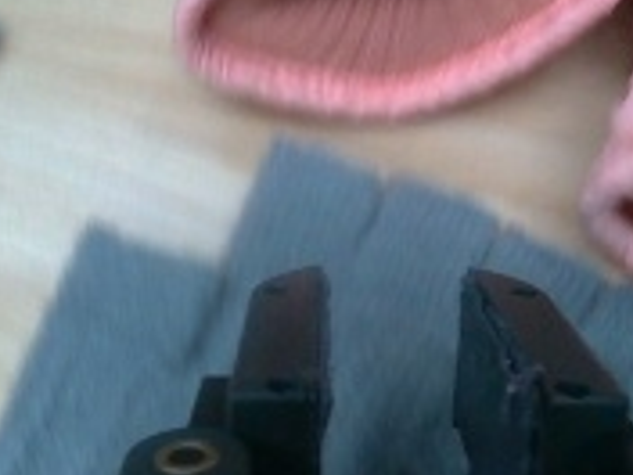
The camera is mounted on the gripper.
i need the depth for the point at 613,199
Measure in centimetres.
13.2 centimetres
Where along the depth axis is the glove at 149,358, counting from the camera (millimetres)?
144 millimetres
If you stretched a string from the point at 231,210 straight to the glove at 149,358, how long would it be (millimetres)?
40 millimetres
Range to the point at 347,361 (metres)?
0.137 metres
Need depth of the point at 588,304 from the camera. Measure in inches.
5.6 inches
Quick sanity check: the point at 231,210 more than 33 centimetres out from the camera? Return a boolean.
false
